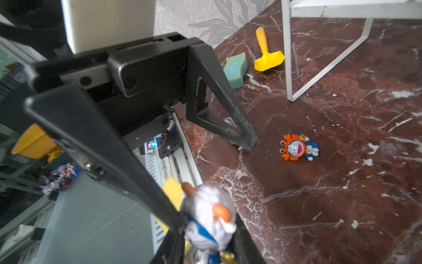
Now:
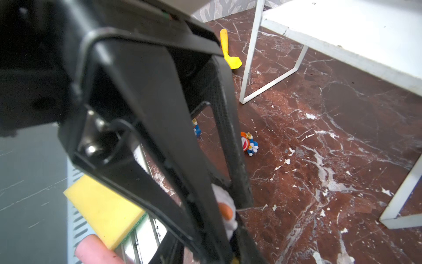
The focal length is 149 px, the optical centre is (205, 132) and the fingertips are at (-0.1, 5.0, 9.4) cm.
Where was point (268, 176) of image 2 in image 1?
[340, 183]
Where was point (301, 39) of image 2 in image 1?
[346, 13]
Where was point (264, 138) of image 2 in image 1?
[327, 136]
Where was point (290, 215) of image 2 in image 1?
[384, 236]
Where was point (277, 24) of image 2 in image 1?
[311, 8]
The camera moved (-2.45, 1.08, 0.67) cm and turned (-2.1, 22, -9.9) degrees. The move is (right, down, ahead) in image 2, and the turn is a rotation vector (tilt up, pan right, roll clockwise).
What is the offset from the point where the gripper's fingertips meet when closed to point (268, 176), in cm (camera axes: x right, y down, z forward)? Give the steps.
Same point in image 1: (340, 183)
Lens distortion: small
Without the rotation = (340, 183) rotated by (2.1, -22, 9.9) degrees = (252, 181)
Parallax in x = 252 - 268 = -16 px
Pixels from centre = 252 - 205 = 47 px
Depth = (focal length * move right - pixels from centre * move ahead) / parallax = (149 * (-2.45) - 47 * 0.67) / (-16) = (-365.05 - 31.49) / (-16) = -396.54 / (-16) = 24.8 cm
Right of the camera ≈ 10.6 cm
Down from the camera ≈ 6.7 cm
Offset = (right, down, depth) - fingertips = (10.6, 6.7, 24.8) - (-0.1, 5.0, 9.4) = (10.7, 1.7, 15.4) cm
Between the fingers? no
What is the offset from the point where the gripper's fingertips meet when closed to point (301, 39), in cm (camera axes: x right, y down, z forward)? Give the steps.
Same point in image 1: (346, 13)
Lens distortion: small
Without the rotation = (346, 13) rotated by (2.1, -22, 9.9) degrees = (279, 50)
Parallax in x = 279 - 301 = -22 px
Pixels from centre = 279 - 205 = 74 px
Depth = (focal length * move right - pixels from centre * move ahead) / parallax = (149 * (-2.45) - 74 * 0.67) / (-22) = (-365.05 - 49.58) / (-22) = -414.63 / (-22) = 18.8 cm
Right of the camera ≈ 12.1 cm
Down from the camera ≈ -11.1 cm
Offset = (right, down, depth) - fingertips = (12.1, -11.1, 18.8) - (-0.1, 5.0, 9.4) = (12.2, -16.1, 9.4) cm
Between the fingers? no
